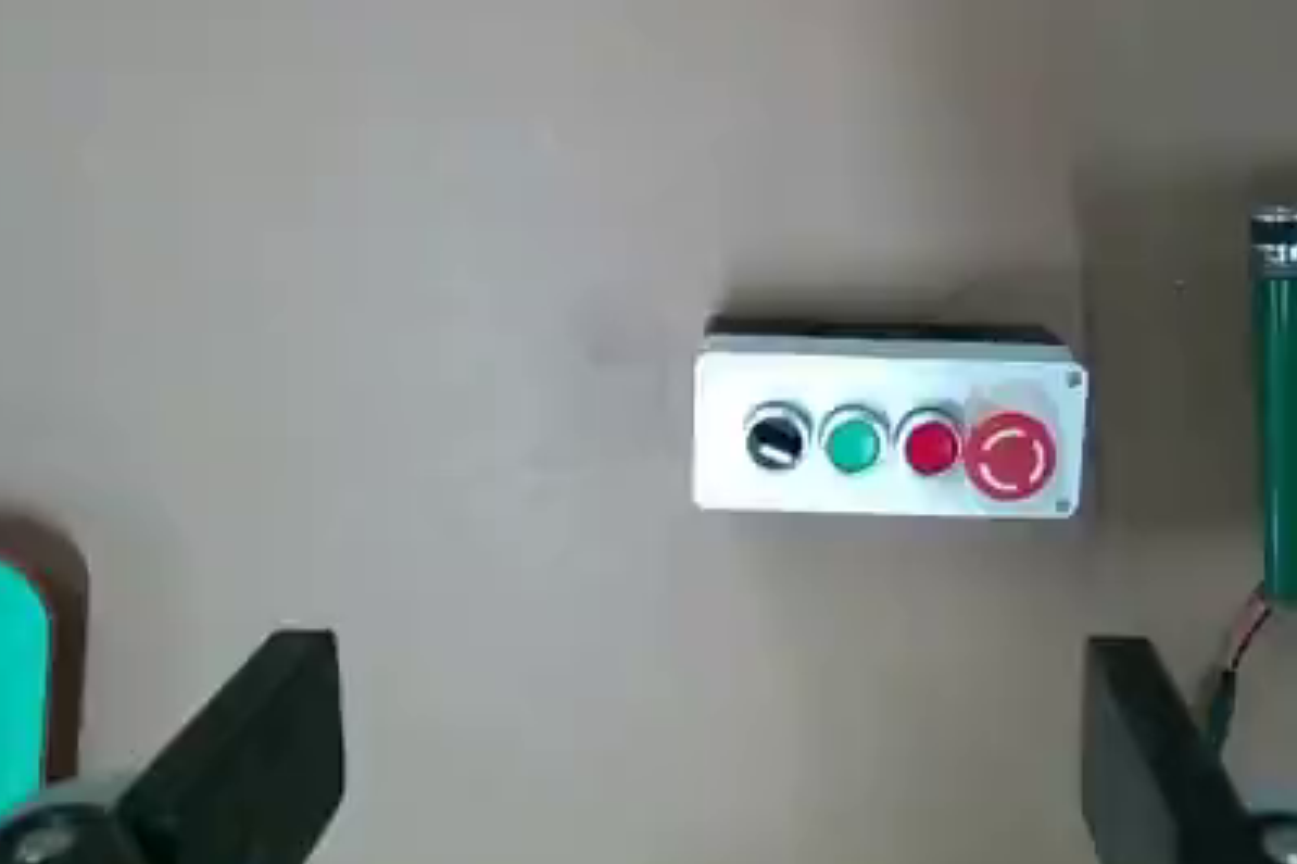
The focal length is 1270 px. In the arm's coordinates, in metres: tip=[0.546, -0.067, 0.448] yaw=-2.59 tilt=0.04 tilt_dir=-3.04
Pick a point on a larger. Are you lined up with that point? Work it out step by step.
Larger: at (1011, 454)
Going straight down, the gripper lands at: (753, 217)
Error right in the picture: about 0.110 m
Error up in the picture: about -0.091 m
Picture right, in the arm's axes = (cos(yaw), sin(yaw)) = (cos(-2.59), sin(-2.59)) = (-0.852, -0.524)
Picture up, in the arm's axes = (-sin(yaw), cos(yaw)) = (0.524, -0.852)
Move = error right * picture right + error up * picture up = 0.110 * (-0.852, -0.524) + (-0.091) * (0.524, -0.852) = (-0.141, 0.020) m
Goal = tip + move = (0.546, -0.067) + (-0.141, 0.020) = (0.405, -0.047) m
Distance to move = sqrt((-0.141)^2 + 0.020^2) = 0.142 m
Lined up (within 0.02 m)? 0.142 >= 0.02, so no
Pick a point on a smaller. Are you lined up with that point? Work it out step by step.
Smaller: at (930, 441)
Going straight down, the gripper lands at: (753, 217)
Error right in the picture: about 0.075 m
Error up in the picture: about -0.087 m
Picture right, in the arm's axes = (cos(yaw), sin(yaw)) = (cos(-2.59), sin(-2.59)) = (-0.852, -0.524)
Picture up, in the arm's axes = (-sin(yaw), cos(yaw)) = (0.524, -0.852)
Move = error right * picture right + error up * picture up = 0.075 * (-0.852, -0.524) + (-0.087) * (0.524, -0.852) = (-0.109, 0.035) m
Goal = tip + move = (0.546, -0.067) + (-0.109, 0.035) = (0.437, -0.032) m
Distance to move = sqrt((-0.109)^2 + 0.035^2) = 0.114 m
Lined up (within 0.02 m)? 0.114 >= 0.02, so no
